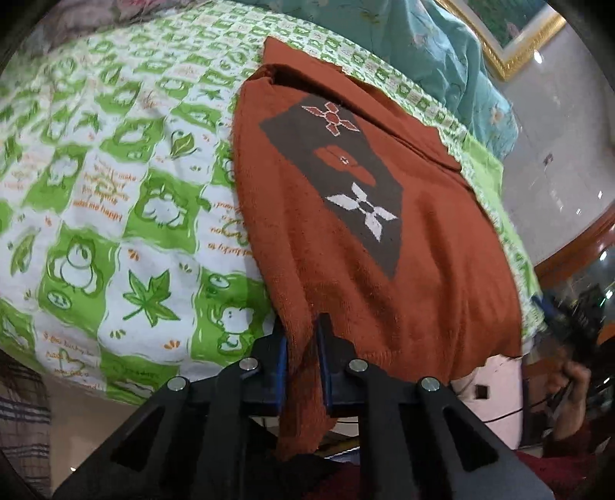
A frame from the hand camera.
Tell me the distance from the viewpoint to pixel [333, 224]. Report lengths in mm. 150 mm
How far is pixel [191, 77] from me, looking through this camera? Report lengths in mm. 169 mm
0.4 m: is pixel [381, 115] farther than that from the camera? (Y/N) N
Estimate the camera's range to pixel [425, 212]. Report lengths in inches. 9.6 in
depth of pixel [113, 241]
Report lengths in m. 0.081 m
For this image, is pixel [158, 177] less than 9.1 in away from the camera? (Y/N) Y
